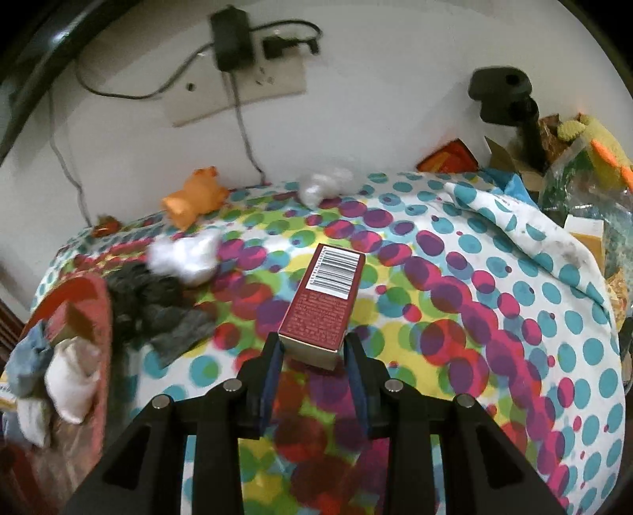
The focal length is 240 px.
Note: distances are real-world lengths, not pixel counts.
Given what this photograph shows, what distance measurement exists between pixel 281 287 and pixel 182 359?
0.313 feet

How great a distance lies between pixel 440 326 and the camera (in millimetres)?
142

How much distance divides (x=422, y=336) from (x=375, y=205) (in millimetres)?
149

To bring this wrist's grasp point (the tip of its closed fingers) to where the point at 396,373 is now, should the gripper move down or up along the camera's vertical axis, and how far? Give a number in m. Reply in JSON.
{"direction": "down", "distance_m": 0.022}

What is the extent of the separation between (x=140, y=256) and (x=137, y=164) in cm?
14.5

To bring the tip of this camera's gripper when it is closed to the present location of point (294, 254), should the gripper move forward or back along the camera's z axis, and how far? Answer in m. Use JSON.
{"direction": "forward", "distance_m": 0.080}

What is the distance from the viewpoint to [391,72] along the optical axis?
0.193m

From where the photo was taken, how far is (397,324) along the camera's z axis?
0.150 metres

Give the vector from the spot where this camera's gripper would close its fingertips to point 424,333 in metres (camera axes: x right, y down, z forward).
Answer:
(0.071, 0.002, 0.012)

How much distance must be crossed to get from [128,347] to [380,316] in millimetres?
213

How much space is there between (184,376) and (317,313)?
11.4 centimetres

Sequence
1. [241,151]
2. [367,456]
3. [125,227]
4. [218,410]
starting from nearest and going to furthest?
[218,410] < [367,456] < [241,151] < [125,227]

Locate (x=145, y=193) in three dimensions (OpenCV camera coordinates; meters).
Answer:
(-0.261, -0.126, 0.301)

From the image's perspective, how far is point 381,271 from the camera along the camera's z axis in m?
0.181

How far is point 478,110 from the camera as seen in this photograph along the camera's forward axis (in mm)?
207

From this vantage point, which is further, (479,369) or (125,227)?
(125,227)

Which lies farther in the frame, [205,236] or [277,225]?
[277,225]

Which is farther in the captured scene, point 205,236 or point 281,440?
point 205,236

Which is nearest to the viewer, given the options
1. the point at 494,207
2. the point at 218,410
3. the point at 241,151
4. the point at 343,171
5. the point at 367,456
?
the point at 218,410

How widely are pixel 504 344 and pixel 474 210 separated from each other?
0.148 metres

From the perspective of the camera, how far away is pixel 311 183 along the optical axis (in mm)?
229

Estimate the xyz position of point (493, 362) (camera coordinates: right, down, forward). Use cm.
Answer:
(11.6, 5.7, 11.6)

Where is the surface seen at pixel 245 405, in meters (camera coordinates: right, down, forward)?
(-0.022, 0.044, 0.070)

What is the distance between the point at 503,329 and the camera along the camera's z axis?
0.422 ft

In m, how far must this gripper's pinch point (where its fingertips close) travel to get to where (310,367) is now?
0.023

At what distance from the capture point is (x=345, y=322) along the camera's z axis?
0.103 m

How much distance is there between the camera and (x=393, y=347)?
0.140 meters
